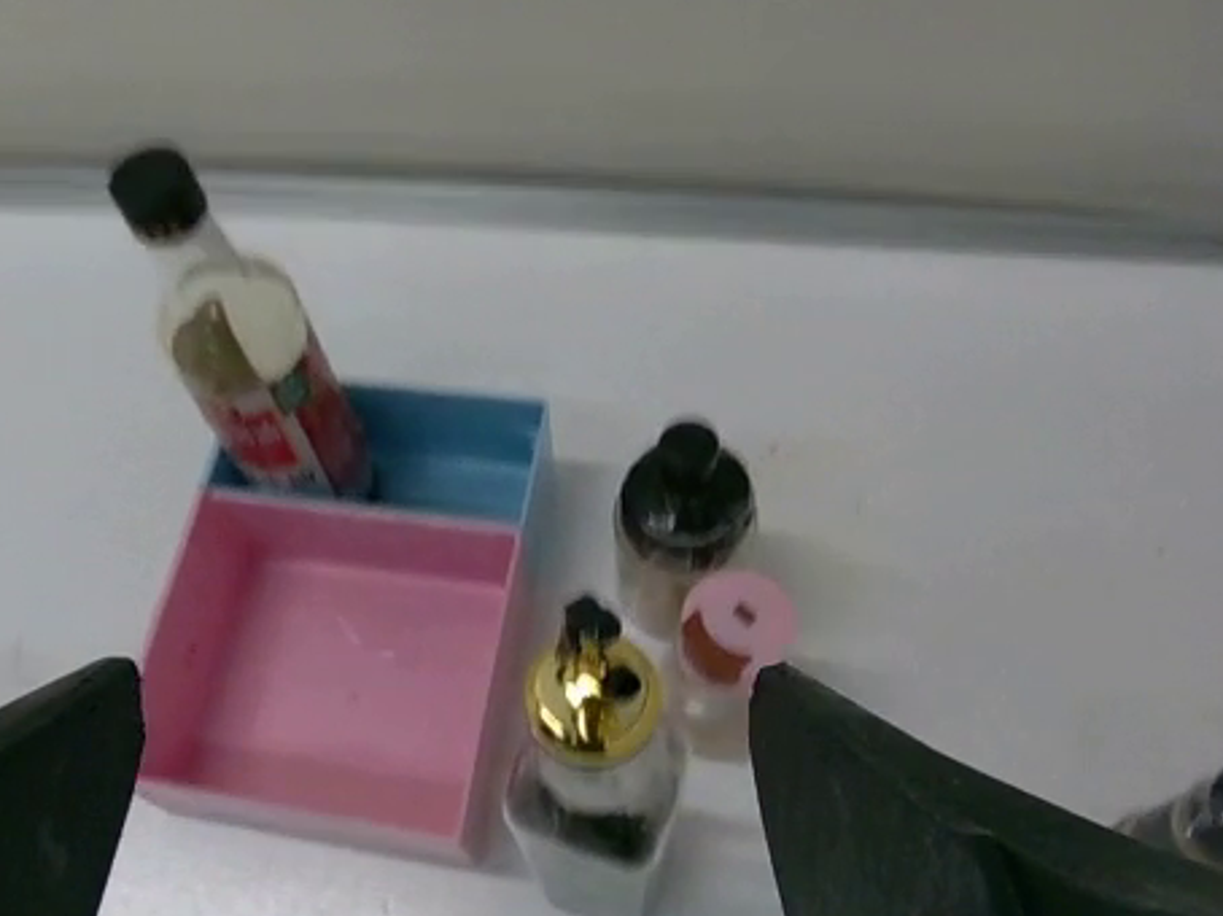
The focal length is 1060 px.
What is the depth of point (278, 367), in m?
0.457
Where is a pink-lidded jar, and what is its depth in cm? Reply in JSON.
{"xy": [736, 634], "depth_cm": 43.1}
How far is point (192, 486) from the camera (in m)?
0.621
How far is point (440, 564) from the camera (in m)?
0.558
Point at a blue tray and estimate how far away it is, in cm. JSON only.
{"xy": [459, 451], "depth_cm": 59.7}
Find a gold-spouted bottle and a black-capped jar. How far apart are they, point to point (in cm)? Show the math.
Gold-spouted bottle: pixel (593, 753), depth ≈ 27.1 cm
Black-capped jar: pixel (682, 510), depth ≈ 45.2 cm
Gap in the image plane ≈ 8.9 cm
Depth gap = 45.2 − 27.1 = 18.1 cm
Straight-line distance = √(gap in the image plane² + depth gap²) = √(8.9² + 18.1²) = 20.2 cm
